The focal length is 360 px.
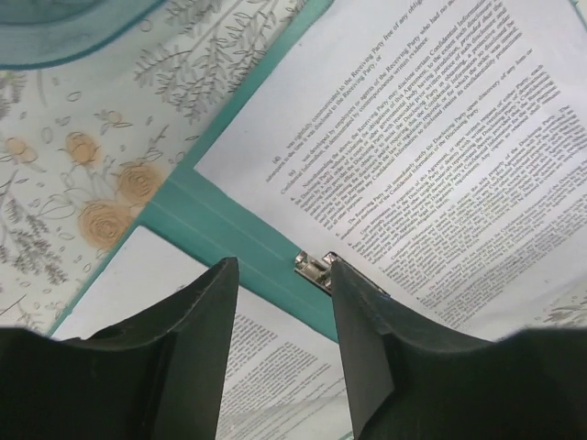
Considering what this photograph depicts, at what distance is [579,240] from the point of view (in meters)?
0.280

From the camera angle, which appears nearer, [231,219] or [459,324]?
[231,219]

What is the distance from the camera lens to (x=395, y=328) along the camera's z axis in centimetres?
7.7

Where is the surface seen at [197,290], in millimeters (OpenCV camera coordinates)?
(-26, 19, 105)

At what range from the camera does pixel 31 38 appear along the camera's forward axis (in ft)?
0.626

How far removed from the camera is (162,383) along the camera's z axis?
2.43 inches

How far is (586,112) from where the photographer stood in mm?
230

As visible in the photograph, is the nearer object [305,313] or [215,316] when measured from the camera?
[215,316]

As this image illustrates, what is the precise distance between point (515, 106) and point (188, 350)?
0.801 feet

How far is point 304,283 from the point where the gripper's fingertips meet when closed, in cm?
13.6

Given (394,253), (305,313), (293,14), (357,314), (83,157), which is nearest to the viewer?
(357,314)

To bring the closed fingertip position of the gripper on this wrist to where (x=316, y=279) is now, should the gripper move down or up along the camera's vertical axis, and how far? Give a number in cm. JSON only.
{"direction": "down", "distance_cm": 2.5}

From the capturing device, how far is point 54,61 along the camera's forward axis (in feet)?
0.645

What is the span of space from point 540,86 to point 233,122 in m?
0.191

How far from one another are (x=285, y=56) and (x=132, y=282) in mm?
193

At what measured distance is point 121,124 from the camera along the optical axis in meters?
0.215

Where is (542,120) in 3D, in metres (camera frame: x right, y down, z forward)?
(0.166, -0.067, 0.231)

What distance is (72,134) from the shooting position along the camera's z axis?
21.6 centimetres

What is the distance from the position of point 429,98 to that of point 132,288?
0.808ft

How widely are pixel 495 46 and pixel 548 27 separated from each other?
1.18 inches

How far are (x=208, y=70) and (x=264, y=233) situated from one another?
0.368 feet

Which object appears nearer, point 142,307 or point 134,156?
point 134,156

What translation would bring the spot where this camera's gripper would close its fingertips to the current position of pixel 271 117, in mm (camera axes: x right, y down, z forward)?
(-8, -82, 69)

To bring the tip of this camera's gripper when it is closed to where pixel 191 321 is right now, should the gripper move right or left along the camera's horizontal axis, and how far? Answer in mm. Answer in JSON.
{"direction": "left", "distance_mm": 20}

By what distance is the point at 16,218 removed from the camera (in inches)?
9.43

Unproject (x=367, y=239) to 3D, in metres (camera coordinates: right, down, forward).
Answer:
(0.060, 0.012, 0.265)

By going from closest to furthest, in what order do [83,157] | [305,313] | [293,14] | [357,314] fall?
[357,314]
[293,14]
[83,157]
[305,313]
